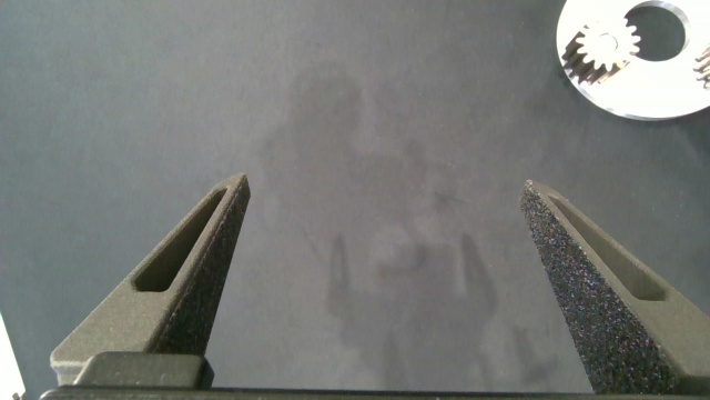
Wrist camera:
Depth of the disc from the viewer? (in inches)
10.7 inches
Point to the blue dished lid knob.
Can't see any blue dished lid knob
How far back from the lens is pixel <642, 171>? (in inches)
10.7 inches
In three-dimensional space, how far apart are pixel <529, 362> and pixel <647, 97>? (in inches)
8.7 inches
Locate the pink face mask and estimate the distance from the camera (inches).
Not in frame
